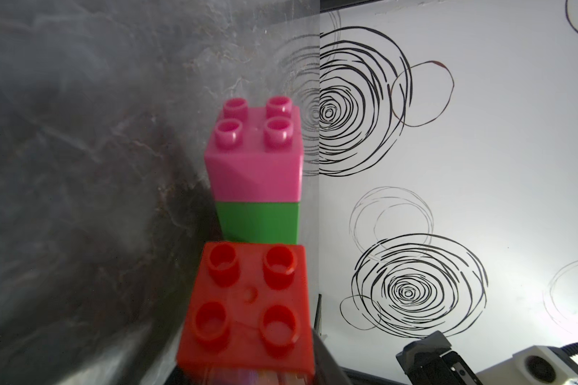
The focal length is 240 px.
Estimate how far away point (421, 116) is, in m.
0.53
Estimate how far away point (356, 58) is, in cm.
53.3
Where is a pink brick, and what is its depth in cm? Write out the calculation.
Location: (254, 153)
Opposite edges: (206, 149), (303, 149)
Size in pixels = 303 - 206 = 97 px
True size: about 2.8 cm
Distance from the camera = focal length * true size / size in pixels = 240 * 2.8 / 97 = 6.9 cm
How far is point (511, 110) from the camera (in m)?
0.48
